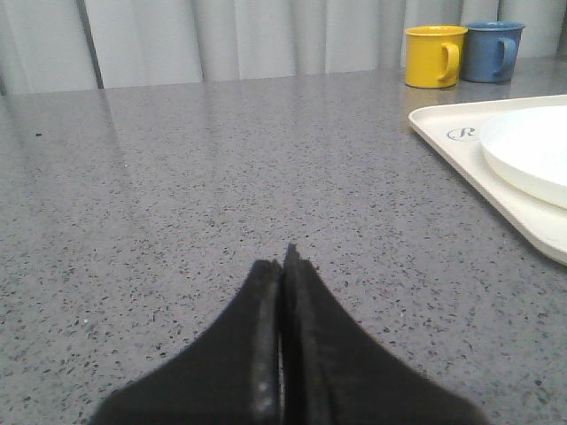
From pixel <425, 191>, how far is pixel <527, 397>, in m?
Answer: 0.171 meters
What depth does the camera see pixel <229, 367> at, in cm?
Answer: 6.8 centimeters
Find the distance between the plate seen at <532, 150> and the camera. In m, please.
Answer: 0.359 meters
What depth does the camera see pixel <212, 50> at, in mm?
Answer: 671 millimeters
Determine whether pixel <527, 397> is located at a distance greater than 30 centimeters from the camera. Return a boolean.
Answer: false
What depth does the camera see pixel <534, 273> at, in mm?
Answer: 228 millimeters
